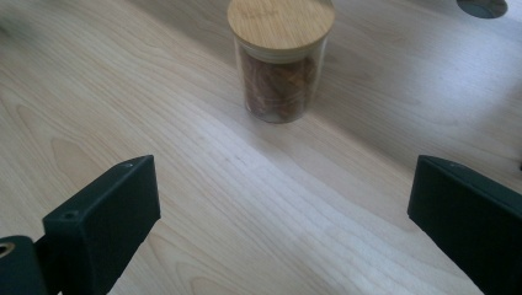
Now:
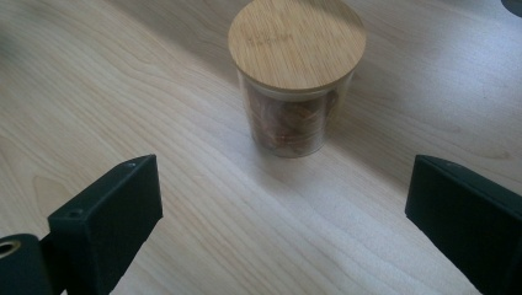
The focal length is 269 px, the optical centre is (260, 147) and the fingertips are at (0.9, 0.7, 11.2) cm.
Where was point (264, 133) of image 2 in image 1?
[254, 97]
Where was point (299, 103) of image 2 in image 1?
[283, 66]
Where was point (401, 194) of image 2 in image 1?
[371, 154]
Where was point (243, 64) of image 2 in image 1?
[239, 31]
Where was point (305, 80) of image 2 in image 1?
[287, 42]
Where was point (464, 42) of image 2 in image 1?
[425, 34]
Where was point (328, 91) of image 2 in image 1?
[305, 55]
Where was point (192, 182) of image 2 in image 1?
[193, 143]
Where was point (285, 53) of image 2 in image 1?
[272, 24]
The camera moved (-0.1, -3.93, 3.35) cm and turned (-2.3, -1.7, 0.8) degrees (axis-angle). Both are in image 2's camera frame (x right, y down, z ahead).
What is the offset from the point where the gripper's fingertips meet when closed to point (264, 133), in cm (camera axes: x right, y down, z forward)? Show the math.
Match in image 1: (254, 97)
Lens distortion: small
Without the rotation = (254, 97) rotated by (2.3, 1.7, -0.8) degrees = (261, 86)
Disparity in y = 86 - 133 = -47 px
Pixels from centre = 86 - 147 = -61 px
Depth = (focal length * move down - pixels from centre * move ahead) / disparity = (269 * (-3.93) - (-61) * 3.35) / (-47) = (-1057.17 - (-204.35)) / (-47) = -852.82 / (-47) = 18.1 cm
Right of the camera = (x - centre x) * depth / focal length = (264 - 260) * 18.1 / 269 = 0.3 cm
Down from the camera = (y - centre y) * depth / focal length = (133 - 147) * 18.1 / 269 = -0.9 cm
From the fingertips = (right, down, depth) - fingertips = (0.3, -0.9, 18.1) - (0.9, 0.7, 11.2) = (-0.6, -1.6, 6.9) cm
Is that point where the fingertips would close? no
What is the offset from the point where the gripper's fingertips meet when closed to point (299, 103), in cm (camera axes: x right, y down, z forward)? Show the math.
Match in image 1: (283, 66)
Lens distortion: small
Without the rotation = (283, 66) rotated by (2.3, 1.7, -0.8) degrees = (290, 53)
Disparity in y = 53 - 103 = -50 px
Pixels from centre = 53 - 147 = -94 px
Depth = (focal length * move down - pixels from centre * move ahead) / disparity = (269 * (-3.93) - (-94) * 3.35) / (-50) = (-1057.17 - (-314.9)) / (-50) = -742.27 / (-50) = 14.8 cm
Right of the camera = (x - centre x) * depth / focal length = (299 - 260) * 14.8 / 269 = 2.1 cm
Down from the camera = (y - centre y) * depth / focal length = (103 - 147) * 14.8 / 269 = -2.4 cm
From the fingertips = (right, down, depth) - fingertips = (2.1, -2.4, 14.8) - (0.9, 0.7, 11.2) = (1.2, -3.1, 3.6) cm
Is that point where the fingertips would close? no
